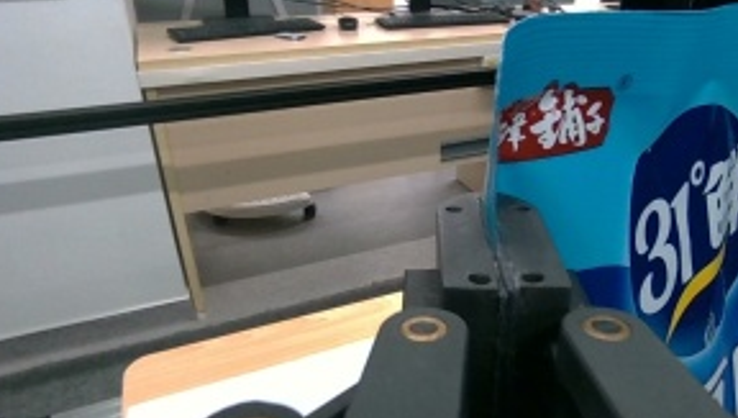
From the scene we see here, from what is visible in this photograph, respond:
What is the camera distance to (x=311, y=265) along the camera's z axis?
1.881 meters

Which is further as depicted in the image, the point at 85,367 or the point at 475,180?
the point at 475,180

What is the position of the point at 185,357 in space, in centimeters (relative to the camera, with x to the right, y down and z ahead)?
(-19.2, 15.7, 61.0)

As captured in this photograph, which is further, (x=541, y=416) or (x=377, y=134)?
(x=377, y=134)

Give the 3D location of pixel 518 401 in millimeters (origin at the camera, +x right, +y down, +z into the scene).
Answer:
(23, 29, 82)

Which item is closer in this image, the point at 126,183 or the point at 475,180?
the point at 126,183

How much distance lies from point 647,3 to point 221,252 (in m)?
1.553

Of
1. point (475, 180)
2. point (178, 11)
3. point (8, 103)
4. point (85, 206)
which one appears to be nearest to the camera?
point (8, 103)

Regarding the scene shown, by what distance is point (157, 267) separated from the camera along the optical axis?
5.120ft

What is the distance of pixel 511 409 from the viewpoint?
0.270 ft

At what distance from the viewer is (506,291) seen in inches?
3.18

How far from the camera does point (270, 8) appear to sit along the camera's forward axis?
212.3 centimetres

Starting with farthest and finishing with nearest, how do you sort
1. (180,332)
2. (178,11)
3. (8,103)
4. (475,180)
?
(475,180)
(178,11)
(180,332)
(8,103)

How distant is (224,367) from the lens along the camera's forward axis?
0.587 m

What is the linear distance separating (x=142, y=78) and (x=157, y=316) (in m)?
0.679

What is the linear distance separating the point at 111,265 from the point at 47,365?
0.995 feet

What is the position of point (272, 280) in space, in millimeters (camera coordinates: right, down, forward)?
(-299, 228, 1811)

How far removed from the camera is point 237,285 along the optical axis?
1.793 metres

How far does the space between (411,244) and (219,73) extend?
90.5 centimetres

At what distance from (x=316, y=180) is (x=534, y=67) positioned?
1.558m

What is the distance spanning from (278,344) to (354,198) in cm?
171.2

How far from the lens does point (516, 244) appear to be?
90 millimetres

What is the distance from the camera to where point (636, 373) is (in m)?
0.060
